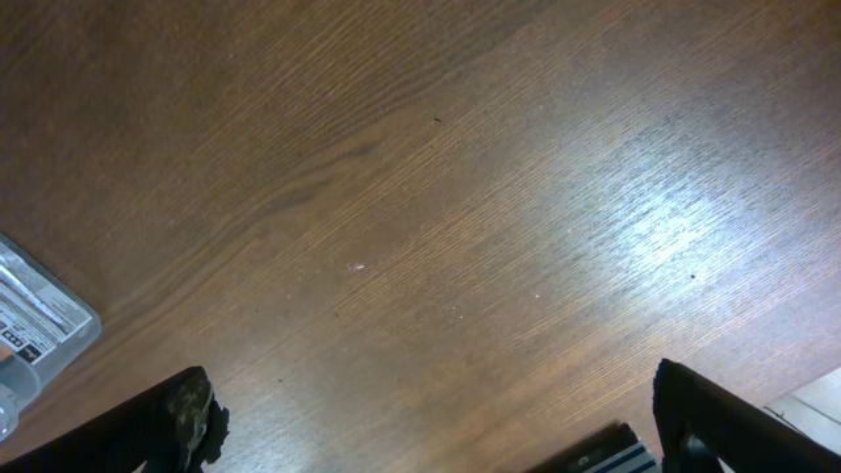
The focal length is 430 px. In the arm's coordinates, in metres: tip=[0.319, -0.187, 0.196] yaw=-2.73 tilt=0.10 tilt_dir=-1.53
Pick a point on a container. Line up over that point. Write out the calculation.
Container: pixel (50, 326)
Spot straight below the gripper: (408, 185)
Offset right in the image ≈ -0.236 m
Offset up in the image ≈ -0.087 m
Image right, in the arm's axes = (cos(yaw), sin(yaw)) = (cos(-2.73), sin(-2.73)) = (-0.916, -0.400)
Image up, in the arm's axes = (-sin(yaw), cos(yaw)) = (0.400, -0.916)
Move = offset right × image right + offset up × image up = -0.236 × (-0.916, -0.400) + (-0.087) × (0.400, -0.916) = (0.181, 0.174) m
New position = tip + move = (0.319, -0.187) + (0.181, 0.174) = (0.500, -0.013) m
Length of the move = √(0.181² + 0.174²) = 0.251 m
Lined up to begin with (within 0.02 m)? 0.251 ≥ 0.02, so no
